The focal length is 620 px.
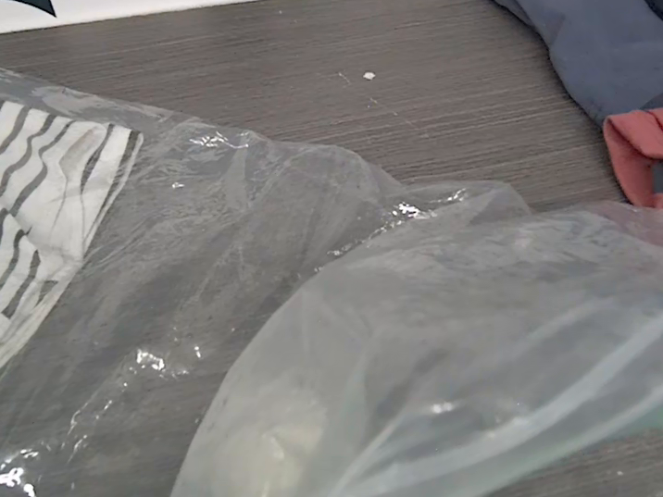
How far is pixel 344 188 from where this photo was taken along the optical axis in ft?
1.181

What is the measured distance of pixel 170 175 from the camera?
0.356m

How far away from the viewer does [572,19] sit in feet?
1.455

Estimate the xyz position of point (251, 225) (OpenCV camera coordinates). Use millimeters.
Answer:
(-45, -13, 337)

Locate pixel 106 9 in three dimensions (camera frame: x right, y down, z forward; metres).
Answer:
(-0.184, -0.182, 0.479)

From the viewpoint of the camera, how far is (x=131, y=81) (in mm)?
415

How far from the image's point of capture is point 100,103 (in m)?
0.398

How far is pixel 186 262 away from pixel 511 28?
31.3 centimetres

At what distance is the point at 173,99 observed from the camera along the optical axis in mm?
408

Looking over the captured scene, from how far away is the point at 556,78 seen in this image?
443 millimetres

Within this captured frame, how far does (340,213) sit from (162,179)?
10.5 cm

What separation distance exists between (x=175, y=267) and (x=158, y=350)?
4.6cm

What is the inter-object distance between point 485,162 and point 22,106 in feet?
0.960

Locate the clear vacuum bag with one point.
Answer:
(476, 340)

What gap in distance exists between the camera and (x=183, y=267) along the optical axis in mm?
316
